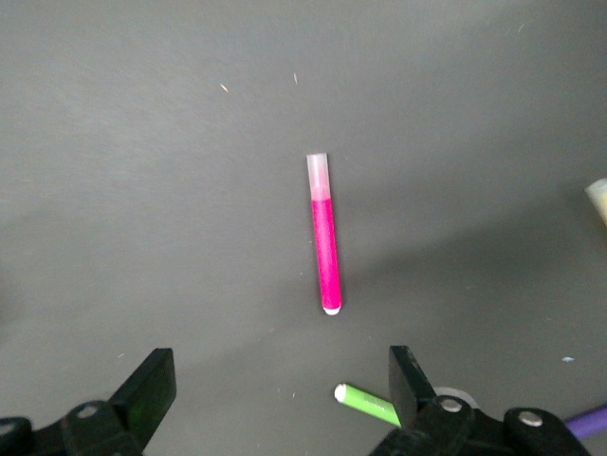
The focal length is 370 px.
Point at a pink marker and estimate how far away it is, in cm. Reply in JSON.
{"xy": [317, 161], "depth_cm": 28.8}
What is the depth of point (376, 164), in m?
0.294
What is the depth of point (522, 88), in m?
0.283
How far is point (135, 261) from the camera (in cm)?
30.6
